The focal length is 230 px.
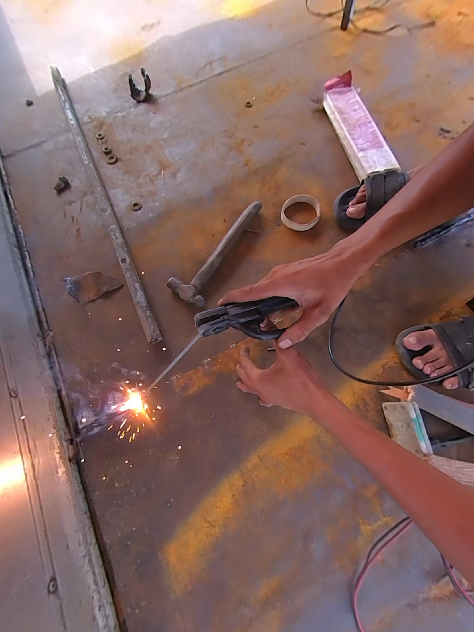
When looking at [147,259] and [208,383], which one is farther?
[147,259]

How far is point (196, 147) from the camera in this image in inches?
23.87

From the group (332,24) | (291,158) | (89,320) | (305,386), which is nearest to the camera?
(305,386)

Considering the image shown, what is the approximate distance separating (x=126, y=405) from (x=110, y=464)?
0.093 m

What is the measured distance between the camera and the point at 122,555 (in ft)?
1.108

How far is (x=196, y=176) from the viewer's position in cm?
57.1

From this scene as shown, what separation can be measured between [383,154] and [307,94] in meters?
0.332

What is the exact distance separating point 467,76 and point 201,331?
106.0 centimetres

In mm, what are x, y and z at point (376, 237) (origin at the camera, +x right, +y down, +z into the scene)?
(163, -92, 264)

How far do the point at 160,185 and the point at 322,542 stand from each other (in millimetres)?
775

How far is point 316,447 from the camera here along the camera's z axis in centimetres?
37.2

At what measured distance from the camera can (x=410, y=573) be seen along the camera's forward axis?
323 millimetres

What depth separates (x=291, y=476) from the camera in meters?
0.362

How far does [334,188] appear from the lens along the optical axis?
21.80 inches

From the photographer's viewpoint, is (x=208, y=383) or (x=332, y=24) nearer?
(x=208, y=383)

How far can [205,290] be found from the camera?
1.543ft

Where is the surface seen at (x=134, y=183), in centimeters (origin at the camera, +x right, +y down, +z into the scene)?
(-26.2, -33.8, 57.8)

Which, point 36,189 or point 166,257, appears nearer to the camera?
point 166,257

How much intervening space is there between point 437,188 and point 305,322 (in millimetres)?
215

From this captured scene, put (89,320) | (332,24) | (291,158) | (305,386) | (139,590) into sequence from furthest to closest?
(332,24) > (291,158) > (89,320) > (139,590) > (305,386)

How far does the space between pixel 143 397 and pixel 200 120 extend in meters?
0.737

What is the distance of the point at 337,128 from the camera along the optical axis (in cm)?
57.6

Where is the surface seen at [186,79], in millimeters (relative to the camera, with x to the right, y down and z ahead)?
(-155, -719, 690)
